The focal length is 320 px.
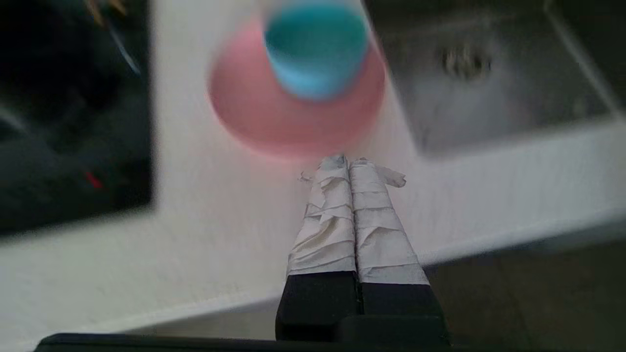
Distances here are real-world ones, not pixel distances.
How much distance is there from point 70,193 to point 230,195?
6.37 inches

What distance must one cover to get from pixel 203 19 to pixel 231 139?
0.183 metres

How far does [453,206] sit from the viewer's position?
0.997ft

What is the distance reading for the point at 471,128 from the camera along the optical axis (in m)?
0.344

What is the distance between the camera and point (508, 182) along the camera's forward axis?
1.035ft

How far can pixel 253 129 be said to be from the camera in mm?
338

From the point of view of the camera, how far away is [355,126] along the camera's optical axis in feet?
1.118

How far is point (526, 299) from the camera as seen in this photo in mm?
995

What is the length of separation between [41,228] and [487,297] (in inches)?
44.49

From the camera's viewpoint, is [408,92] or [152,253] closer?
[152,253]

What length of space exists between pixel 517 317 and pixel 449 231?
0.906 meters

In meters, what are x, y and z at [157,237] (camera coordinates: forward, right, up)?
(0.298, -0.147, -0.056)

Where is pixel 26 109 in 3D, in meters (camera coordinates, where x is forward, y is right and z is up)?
(0.344, -0.313, 0.075)

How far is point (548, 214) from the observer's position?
296mm

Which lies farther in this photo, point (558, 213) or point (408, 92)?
point (408, 92)

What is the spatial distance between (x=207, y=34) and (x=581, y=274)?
1.285 metres

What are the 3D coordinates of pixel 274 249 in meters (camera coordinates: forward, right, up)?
(0.291, -0.036, -0.065)

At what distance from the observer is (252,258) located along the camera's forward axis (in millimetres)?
288

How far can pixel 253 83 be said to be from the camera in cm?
36.6

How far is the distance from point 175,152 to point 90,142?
93 mm
